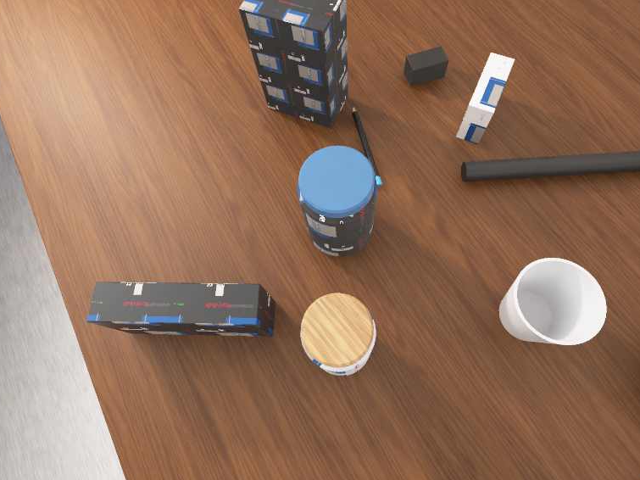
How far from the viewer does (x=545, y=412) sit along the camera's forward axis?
41.4cm

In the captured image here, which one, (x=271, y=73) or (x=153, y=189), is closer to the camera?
(x=271, y=73)

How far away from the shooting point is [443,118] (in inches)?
21.59

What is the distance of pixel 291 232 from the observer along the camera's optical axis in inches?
19.94

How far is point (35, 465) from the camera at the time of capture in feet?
3.869

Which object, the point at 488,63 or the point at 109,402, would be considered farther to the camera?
the point at 488,63

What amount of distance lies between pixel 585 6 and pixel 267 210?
56.5 centimetres

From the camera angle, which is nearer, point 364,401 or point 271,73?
point 364,401

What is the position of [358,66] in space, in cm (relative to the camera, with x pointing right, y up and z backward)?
(5.6, 25.3, -59.1)

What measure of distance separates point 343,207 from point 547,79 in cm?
39.7

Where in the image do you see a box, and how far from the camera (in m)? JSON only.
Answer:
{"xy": [183, 309], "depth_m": 0.393}

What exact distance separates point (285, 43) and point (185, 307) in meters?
0.299

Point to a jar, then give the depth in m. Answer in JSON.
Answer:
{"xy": [338, 199], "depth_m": 0.378}

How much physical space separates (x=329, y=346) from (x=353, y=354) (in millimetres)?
21

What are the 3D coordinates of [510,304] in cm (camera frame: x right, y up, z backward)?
(18.7, -6.3, -39.4)

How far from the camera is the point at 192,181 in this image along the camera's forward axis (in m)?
0.544

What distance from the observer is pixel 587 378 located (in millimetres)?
422

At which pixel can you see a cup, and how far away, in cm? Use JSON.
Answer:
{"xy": [553, 304], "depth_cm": 43.8}

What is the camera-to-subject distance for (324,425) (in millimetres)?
426

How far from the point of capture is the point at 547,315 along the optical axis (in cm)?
44.3
